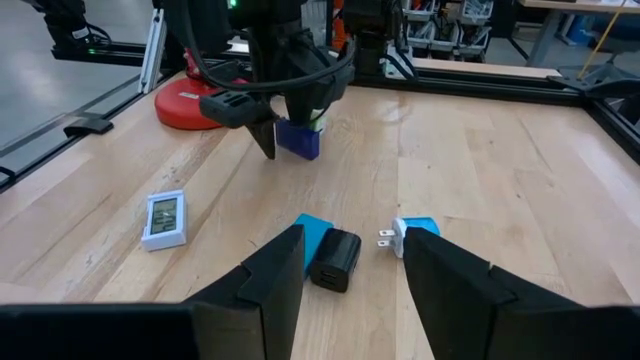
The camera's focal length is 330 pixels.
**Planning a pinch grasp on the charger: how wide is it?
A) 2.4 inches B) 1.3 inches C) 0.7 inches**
B

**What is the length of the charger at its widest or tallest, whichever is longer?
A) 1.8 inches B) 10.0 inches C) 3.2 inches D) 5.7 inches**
A

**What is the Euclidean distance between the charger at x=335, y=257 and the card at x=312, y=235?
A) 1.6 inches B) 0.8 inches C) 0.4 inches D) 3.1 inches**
A

